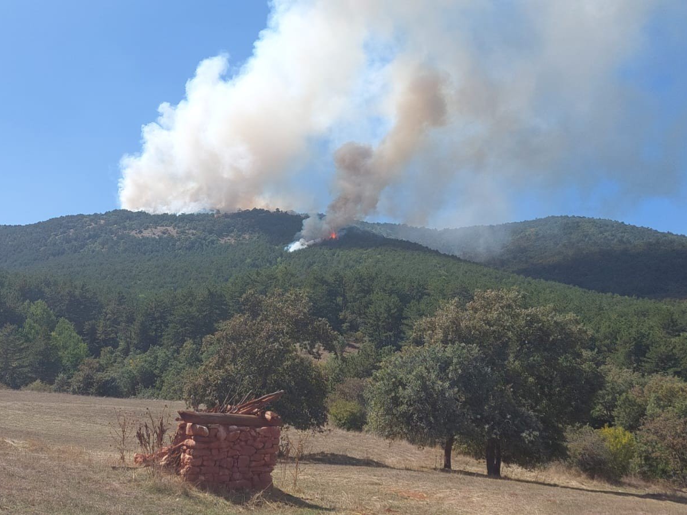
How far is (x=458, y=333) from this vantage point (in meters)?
30.5

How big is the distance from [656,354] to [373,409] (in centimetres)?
5543

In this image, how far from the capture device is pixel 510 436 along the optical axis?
92.3ft

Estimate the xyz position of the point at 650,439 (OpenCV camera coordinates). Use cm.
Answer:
(1827, 1088, 3806)

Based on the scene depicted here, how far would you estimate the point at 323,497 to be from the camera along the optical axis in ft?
54.8

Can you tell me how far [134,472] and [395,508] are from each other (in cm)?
695

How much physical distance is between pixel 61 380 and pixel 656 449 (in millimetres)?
66009

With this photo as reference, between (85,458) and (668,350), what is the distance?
71769 millimetres

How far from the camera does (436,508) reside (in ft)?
56.6

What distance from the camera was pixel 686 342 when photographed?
77.4 meters

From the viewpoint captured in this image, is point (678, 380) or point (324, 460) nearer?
point (324, 460)

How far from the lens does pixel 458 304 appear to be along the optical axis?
105ft

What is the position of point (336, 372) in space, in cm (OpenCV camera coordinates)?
(-83, 1209, 6460)

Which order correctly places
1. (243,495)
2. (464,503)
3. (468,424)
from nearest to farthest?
(243,495)
(464,503)
(468,424)

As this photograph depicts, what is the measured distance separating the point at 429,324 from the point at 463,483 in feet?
34.1

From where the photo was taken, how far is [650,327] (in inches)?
3232

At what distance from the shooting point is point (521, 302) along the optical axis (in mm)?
31385

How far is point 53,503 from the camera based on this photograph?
11.4 metres

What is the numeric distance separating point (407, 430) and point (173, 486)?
15.5 meters

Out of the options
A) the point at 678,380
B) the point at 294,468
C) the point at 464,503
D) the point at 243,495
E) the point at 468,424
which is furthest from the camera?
the point at 678,380

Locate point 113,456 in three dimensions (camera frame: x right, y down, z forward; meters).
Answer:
(-7.53, 6.51, 19.56)

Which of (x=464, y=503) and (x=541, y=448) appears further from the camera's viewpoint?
(x=541, y=448)

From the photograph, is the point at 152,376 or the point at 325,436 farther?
the point at 152,376
